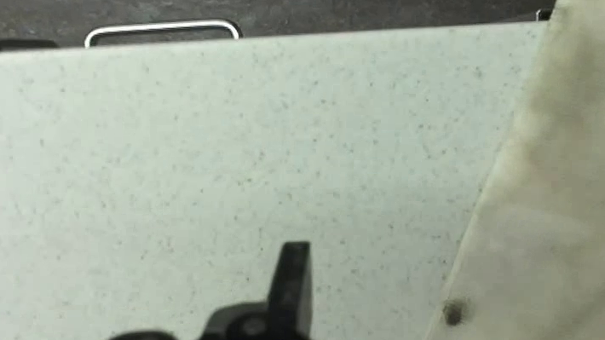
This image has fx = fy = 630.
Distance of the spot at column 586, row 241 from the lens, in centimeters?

Its depth is about 30.8 cm.

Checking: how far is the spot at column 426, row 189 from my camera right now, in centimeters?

I'd estimate 31.5 cm.

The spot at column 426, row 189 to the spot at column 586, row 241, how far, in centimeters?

My estimate is 8.6 cm.

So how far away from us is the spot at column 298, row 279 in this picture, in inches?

The depth is 5.3 in.

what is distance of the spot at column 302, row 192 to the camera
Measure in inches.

Somewhere near 12.7 in.

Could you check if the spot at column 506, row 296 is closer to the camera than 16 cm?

no

